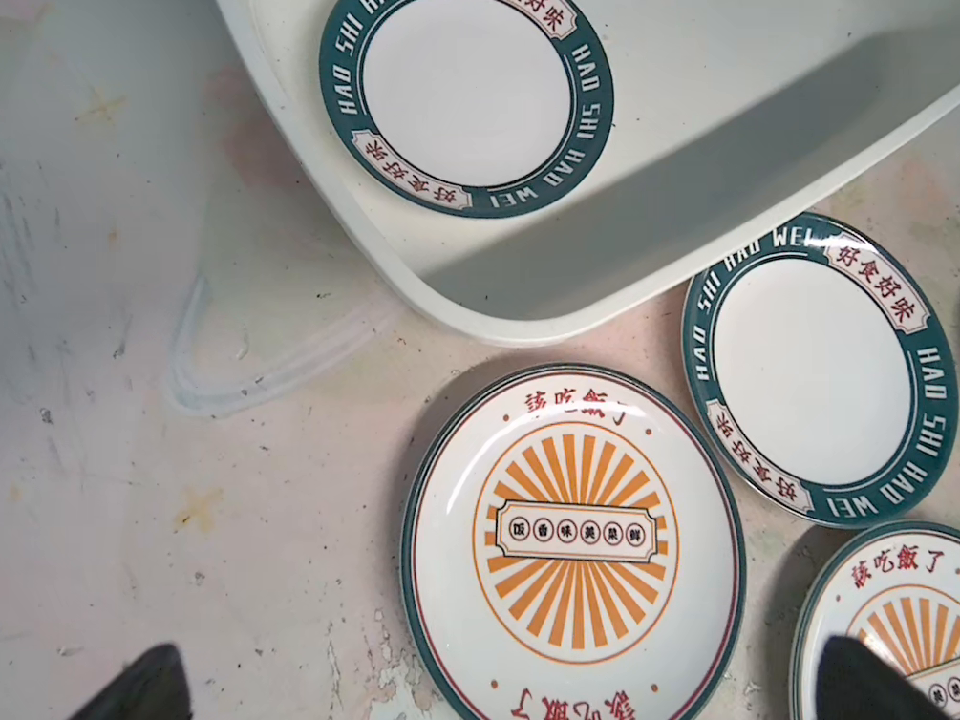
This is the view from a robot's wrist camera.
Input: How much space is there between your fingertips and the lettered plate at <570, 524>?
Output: about 25.8 centimetres
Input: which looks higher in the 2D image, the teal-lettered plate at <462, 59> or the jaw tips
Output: the teal-lettered plate at <462, 59>
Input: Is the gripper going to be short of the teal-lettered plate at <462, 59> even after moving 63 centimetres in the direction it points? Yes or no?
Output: no
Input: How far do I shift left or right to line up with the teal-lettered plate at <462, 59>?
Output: 2.5 centimetres left
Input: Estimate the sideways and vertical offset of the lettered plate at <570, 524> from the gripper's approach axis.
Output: 3.5 centimetres right; 17.4 centimetres down
